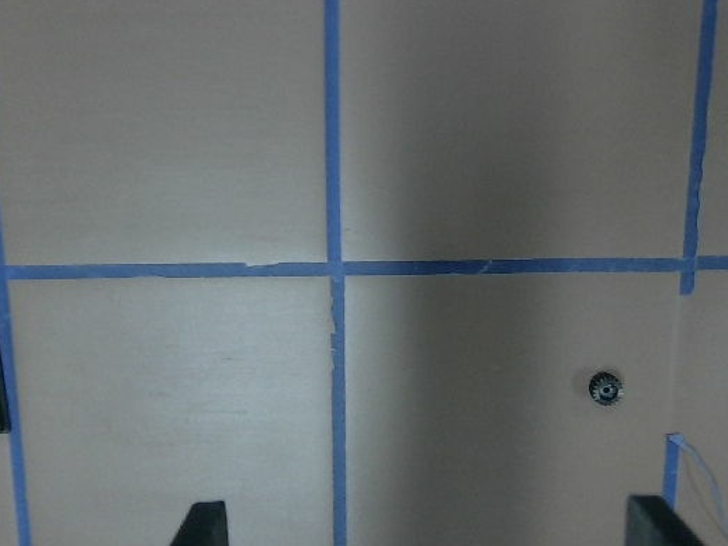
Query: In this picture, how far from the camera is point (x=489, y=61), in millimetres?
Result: ~427 millimetres
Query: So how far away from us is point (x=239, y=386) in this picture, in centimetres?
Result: ~47.3 centimetres
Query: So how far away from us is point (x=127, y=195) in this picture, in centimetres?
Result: ~45.2 centimetres
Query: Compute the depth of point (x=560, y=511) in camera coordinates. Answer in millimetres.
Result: ~479 millimetres
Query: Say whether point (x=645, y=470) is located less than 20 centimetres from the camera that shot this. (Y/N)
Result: N
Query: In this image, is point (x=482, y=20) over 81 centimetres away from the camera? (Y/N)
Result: N
